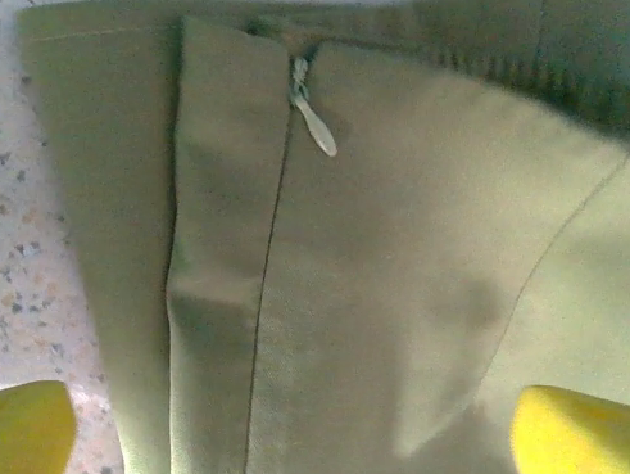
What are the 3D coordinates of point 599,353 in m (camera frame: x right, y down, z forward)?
(0.117, 0.048, 0.213)

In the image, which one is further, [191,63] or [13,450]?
[191,63]

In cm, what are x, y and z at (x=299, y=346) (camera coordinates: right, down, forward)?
(-0.4, 3.0, 13.7)

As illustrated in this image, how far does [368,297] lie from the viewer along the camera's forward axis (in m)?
0.146

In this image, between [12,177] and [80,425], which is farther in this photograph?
[80,425]

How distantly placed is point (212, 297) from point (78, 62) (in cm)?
6.4

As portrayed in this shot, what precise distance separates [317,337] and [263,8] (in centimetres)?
9.1

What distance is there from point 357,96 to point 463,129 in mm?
36

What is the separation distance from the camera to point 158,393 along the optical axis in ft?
0.441

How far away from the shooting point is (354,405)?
0.153 meters

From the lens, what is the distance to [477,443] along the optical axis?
0.652ft

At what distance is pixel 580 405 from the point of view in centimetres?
8.3

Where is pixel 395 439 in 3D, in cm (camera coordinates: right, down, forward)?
(2.7, 6.8, 17.0)

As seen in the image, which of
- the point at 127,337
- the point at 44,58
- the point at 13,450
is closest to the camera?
the point at 13,450

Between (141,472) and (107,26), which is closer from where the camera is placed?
(107,26)

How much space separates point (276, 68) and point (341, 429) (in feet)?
0.346

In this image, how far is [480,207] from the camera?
0.159m

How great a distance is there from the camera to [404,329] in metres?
0.157

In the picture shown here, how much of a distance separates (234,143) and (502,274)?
0.106 meters

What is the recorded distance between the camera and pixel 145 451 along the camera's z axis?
0.138 metres

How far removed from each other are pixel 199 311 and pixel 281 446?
0.153 feet

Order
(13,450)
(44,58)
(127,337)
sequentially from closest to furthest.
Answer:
(13,450), (44,58), (127,337)

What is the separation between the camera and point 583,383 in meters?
0.216
